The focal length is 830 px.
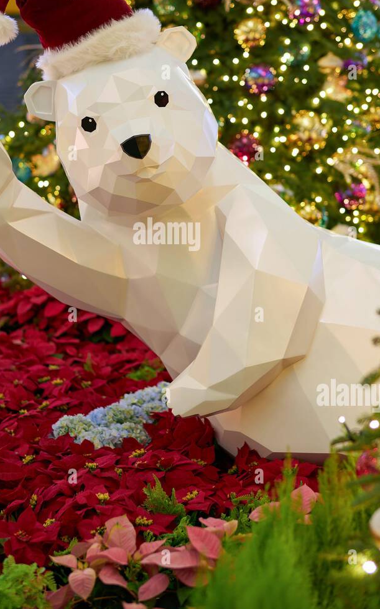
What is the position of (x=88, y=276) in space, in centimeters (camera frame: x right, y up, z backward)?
(-27, 8, -220)

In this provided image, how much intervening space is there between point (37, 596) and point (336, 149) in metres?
2.93

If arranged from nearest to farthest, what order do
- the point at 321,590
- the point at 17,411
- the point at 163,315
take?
1. the point at 321,590
2. the point at 163,315
3. the point at 17,411

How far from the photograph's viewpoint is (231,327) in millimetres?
2001

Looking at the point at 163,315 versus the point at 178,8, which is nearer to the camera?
the point at 163,315

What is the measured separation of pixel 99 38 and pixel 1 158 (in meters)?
0.40

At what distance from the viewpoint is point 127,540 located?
1.77m

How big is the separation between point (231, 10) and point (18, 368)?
198cm

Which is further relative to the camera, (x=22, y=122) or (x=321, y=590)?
(x=22, y=122)

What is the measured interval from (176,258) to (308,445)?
60 cm

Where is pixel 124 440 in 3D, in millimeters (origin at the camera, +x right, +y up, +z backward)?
(-197, -405, -2487)

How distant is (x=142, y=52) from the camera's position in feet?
6.82

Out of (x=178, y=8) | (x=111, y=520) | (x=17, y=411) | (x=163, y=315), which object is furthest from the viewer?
(x=178, y=8)

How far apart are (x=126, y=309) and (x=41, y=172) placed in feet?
6.62

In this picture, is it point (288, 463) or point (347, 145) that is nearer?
point (288, 463)

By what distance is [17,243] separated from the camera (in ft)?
7.11

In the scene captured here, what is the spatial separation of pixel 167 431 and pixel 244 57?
210 cm

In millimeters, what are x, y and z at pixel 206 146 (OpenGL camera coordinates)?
(42, 396, -2055)

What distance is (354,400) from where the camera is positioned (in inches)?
84.4

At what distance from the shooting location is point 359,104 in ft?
13.6

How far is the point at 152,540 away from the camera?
184cm

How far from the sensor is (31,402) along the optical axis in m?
2.89

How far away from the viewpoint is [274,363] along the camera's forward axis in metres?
2.03
